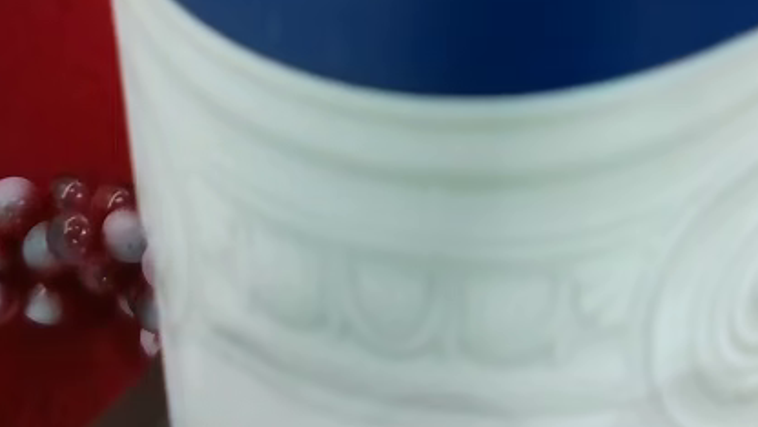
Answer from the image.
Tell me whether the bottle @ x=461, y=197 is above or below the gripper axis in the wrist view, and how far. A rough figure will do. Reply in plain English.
The up/down offset of the bottle @ x=461, y=197 from the tool axis, in the gripper's frame, is 4cm up.
